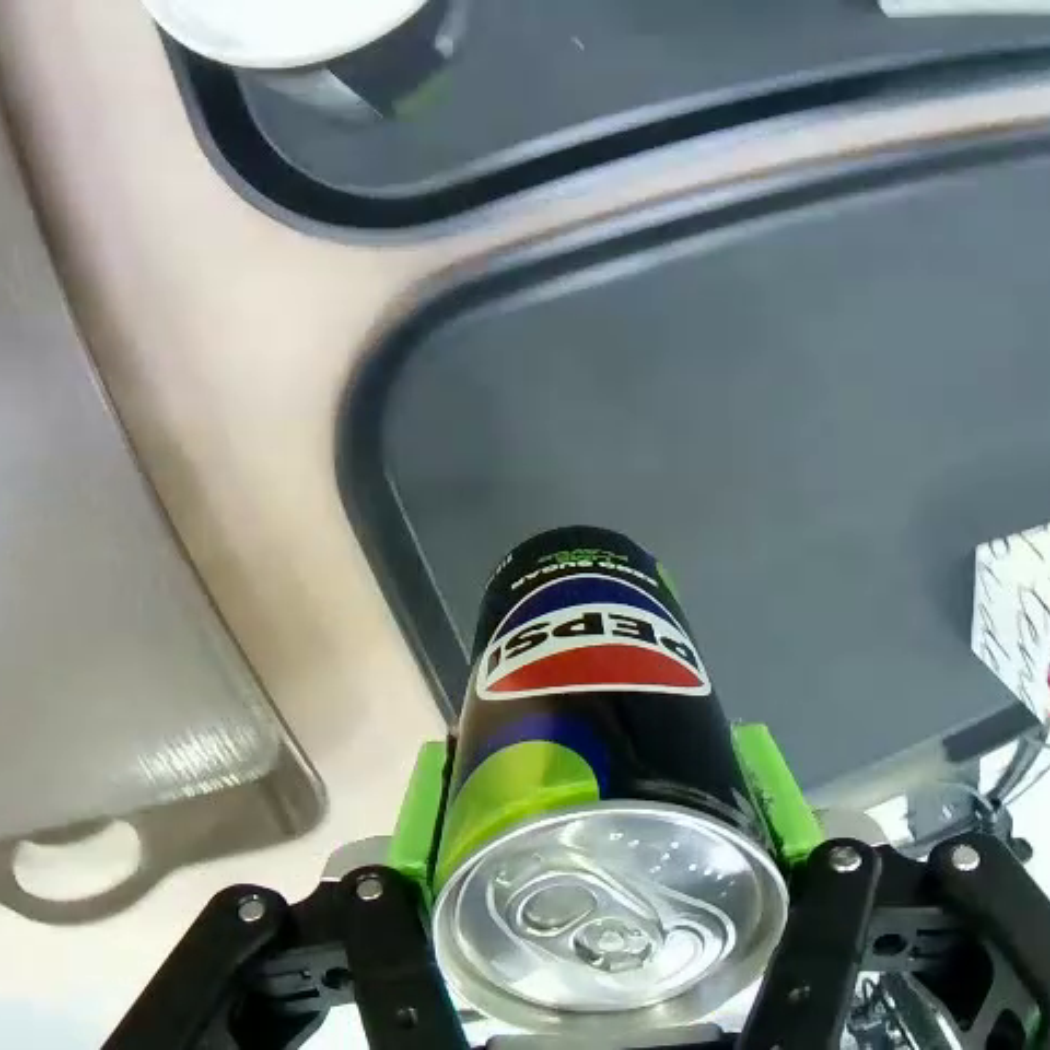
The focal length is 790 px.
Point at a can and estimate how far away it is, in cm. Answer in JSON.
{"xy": [609, 884], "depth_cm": 10.2}
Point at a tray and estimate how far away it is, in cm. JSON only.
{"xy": [812, 381], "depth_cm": 25.1}
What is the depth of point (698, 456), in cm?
25.7
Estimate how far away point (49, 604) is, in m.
0.24
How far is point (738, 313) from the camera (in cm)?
23.7
